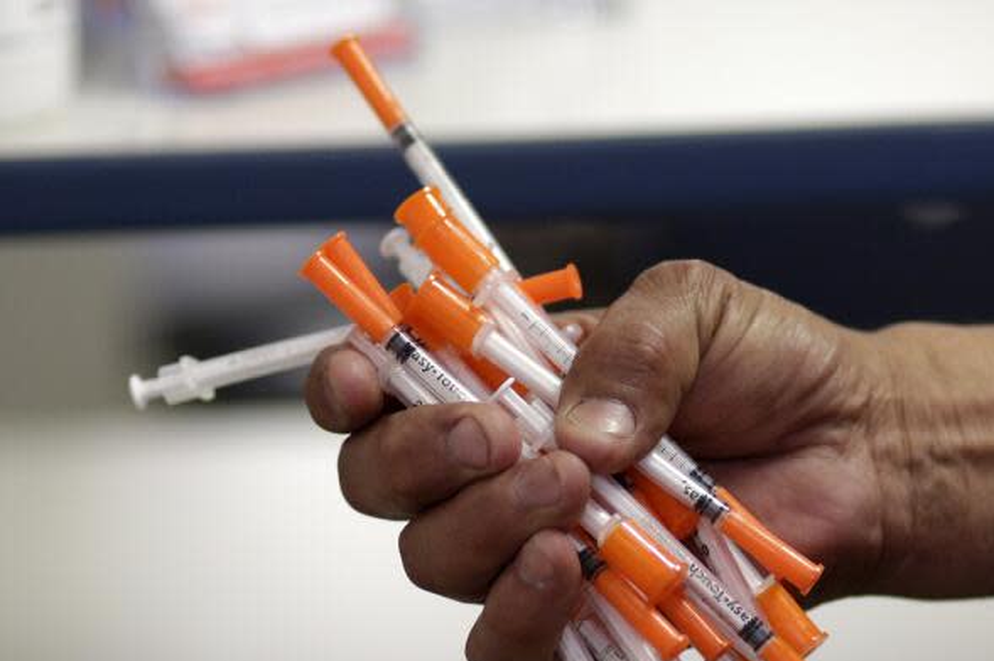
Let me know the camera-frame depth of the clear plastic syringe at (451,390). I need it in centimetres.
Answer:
approximately 65.5 cm
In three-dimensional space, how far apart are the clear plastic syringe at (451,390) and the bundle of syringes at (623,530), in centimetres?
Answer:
approximately 6.6 cm
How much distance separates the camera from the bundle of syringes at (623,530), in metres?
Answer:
approximately 0.626 m
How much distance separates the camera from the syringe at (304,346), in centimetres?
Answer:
approximately 66.5 cm
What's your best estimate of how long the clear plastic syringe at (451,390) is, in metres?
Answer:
approximately 0.140 m
